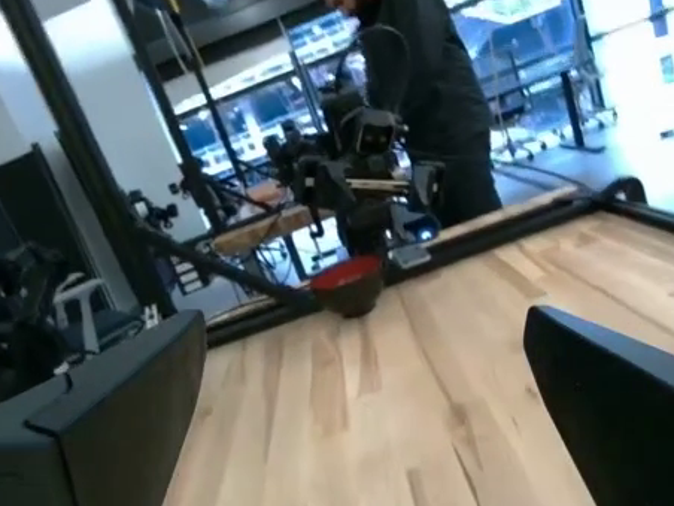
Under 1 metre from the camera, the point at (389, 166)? yes
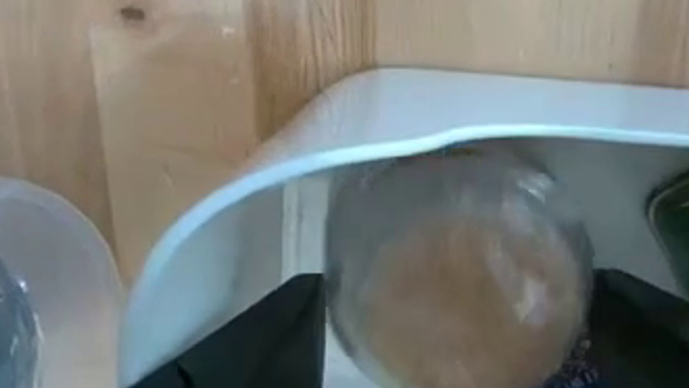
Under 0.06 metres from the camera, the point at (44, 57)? no
